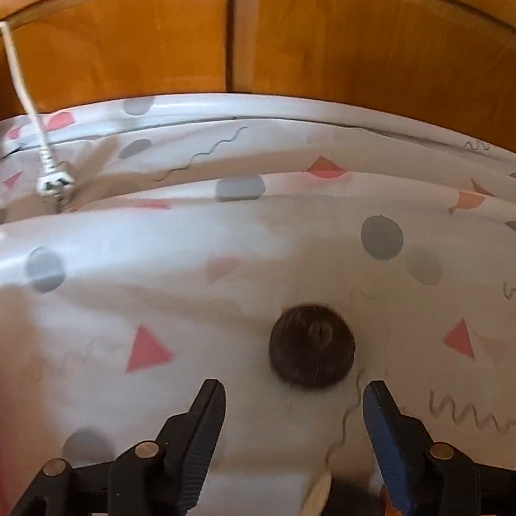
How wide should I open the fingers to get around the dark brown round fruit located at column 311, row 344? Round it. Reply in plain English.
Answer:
Around 0.04 m, I'd say.
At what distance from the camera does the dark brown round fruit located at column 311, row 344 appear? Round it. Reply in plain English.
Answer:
Around 0.15 m.
